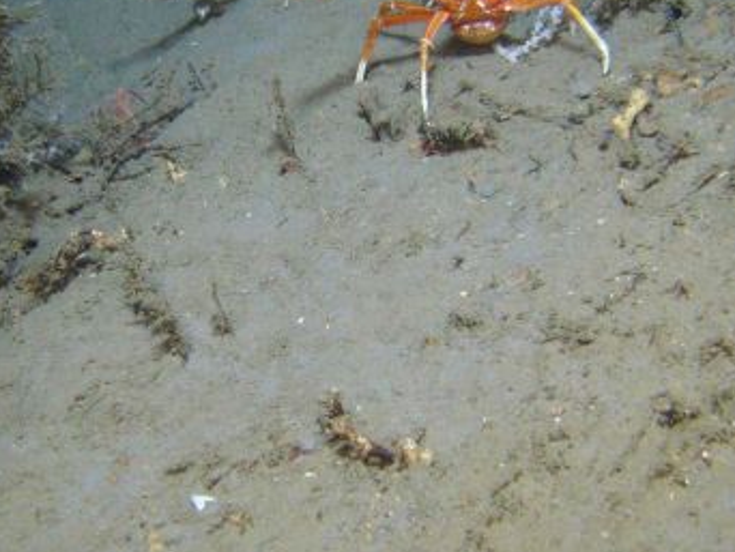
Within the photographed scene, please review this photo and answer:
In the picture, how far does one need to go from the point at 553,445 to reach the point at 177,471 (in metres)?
1.39

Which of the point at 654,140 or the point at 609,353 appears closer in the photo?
the point at 609,353

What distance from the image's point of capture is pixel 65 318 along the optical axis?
11.9 ft

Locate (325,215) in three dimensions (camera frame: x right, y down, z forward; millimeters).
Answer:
(-210, -302, 3720)

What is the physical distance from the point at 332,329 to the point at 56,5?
15.2 ft

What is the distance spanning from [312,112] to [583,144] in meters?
1.59

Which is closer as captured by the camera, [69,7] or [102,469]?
[102,469]

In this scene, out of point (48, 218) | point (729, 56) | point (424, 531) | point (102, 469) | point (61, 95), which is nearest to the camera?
point (424, 531)

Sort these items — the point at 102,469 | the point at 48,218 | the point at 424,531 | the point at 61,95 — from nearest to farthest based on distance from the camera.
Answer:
the point at 424,531 → the point at 102,469 → the point at 48,218 → the point at 61,95

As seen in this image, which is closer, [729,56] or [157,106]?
[729,56]

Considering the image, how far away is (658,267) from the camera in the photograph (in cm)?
294

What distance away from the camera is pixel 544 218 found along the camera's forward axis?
10.9ft

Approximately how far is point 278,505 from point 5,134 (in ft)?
10.0

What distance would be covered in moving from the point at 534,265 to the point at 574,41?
1.70 metres

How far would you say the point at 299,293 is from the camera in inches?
134

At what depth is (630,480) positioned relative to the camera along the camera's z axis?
2486 millimetres

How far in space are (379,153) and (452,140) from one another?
0.41 meters

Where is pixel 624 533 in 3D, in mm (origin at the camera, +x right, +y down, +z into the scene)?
(796, 797, 2393)

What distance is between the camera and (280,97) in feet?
13.6

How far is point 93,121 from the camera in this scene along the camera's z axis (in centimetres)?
480

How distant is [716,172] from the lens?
317 cm

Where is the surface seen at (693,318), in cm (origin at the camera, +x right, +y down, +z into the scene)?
(117, 15, 275)

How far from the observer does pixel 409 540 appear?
98.9 inches
